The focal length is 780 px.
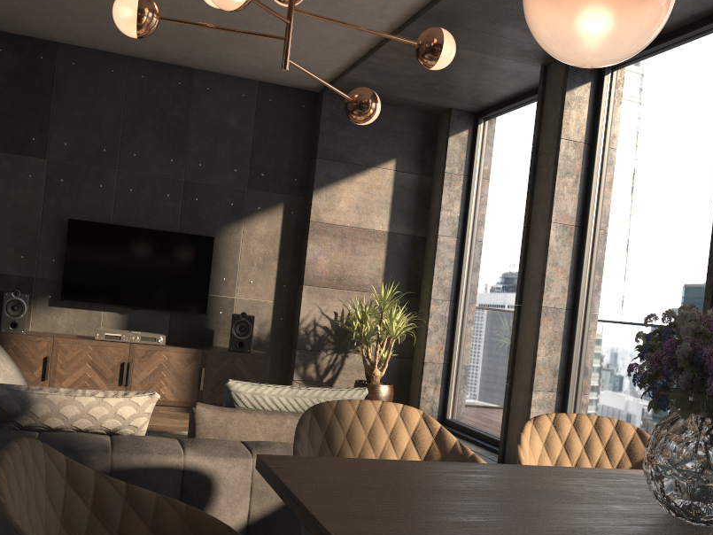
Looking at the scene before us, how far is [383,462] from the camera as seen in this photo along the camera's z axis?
1.58 meters

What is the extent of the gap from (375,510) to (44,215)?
627 centimetres

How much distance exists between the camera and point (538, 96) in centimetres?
598

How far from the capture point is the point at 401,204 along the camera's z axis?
7643mm

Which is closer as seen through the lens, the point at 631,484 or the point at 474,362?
the point at 631,484

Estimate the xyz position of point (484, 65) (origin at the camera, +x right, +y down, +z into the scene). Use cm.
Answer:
(98, -155, 611)

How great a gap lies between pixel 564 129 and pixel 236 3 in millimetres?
3220

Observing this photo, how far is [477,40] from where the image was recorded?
5.59 meters

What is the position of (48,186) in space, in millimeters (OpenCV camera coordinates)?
(-2668, -699, 6793)

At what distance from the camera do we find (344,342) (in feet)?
23.5

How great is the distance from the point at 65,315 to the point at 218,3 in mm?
4498

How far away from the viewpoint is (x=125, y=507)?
132 cm

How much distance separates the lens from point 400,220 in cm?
764

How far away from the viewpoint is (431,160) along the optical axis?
7.75 meters

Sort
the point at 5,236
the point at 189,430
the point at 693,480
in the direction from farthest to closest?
the point at 5,236 → the point at 189,430 → the point at 693,480

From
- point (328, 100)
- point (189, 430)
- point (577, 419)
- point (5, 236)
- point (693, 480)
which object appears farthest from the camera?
point (328, 100)

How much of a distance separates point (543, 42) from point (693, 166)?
3.86 m

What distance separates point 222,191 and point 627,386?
4.01 m

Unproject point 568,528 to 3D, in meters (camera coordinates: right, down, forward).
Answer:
(0.33, 0.41, 1.22)

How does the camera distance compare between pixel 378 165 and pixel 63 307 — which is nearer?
pixel 63 307

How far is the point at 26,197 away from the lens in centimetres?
674

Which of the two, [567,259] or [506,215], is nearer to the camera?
[567,259]

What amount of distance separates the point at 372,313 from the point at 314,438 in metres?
5.15
